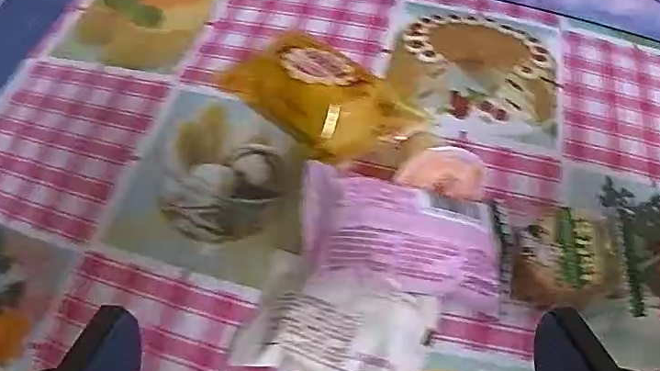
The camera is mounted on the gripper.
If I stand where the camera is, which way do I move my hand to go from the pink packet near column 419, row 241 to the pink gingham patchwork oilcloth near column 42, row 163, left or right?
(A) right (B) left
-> B
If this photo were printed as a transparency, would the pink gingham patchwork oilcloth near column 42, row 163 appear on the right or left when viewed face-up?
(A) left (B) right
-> A
